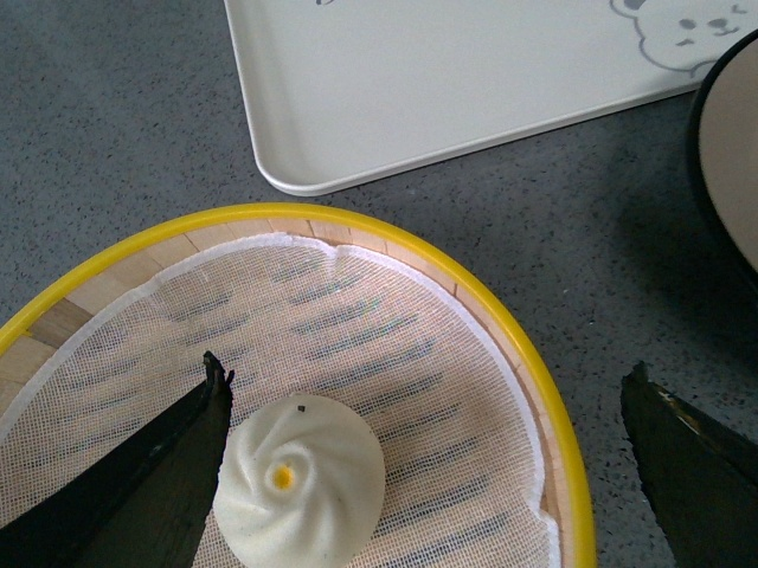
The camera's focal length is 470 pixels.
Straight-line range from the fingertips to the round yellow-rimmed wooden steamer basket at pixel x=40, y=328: 0.160 m.
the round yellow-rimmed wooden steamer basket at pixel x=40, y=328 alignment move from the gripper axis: Left: 0.139 m, down: 0.033 m.
